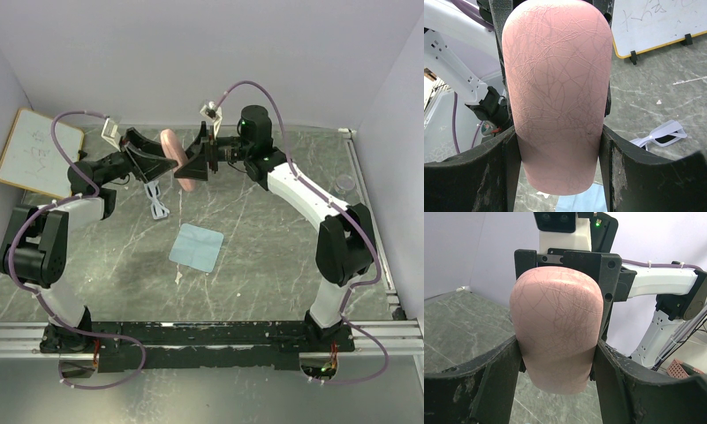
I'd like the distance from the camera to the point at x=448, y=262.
630 millimetres
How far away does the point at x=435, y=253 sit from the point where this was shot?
556 millimetres
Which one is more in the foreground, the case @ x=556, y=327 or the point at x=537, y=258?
The case @ x=556, y=327
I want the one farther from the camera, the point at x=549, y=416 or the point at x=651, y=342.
The point at x=651, y=342
